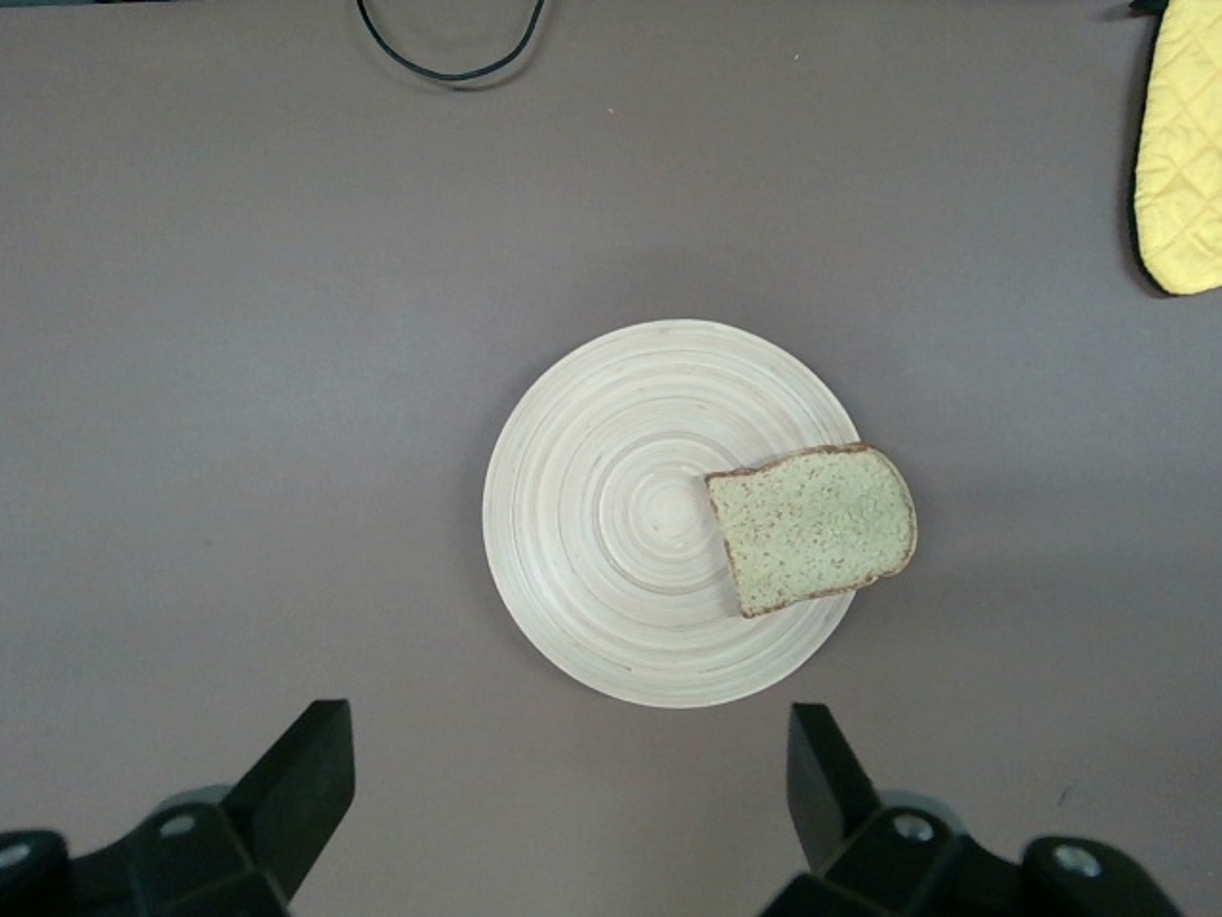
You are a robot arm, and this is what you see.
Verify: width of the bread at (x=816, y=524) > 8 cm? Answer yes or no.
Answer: Yes.
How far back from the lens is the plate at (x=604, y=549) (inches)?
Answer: 23.7 in.
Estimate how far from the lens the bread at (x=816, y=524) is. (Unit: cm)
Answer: 55.9 cm.
